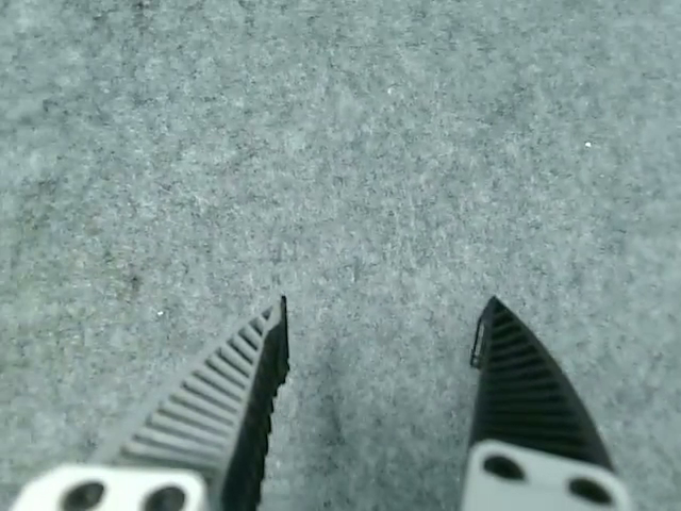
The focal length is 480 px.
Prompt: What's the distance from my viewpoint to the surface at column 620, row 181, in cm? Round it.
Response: Approximately 21 cm

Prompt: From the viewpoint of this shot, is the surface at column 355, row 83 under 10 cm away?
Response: No

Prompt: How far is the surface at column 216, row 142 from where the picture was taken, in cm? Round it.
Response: Approximately 18 cm

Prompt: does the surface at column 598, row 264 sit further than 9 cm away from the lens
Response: Yes

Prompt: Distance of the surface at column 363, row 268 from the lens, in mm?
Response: Approximately 183 mm

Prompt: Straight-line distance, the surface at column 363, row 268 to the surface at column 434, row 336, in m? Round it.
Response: Approximately 0.04 m

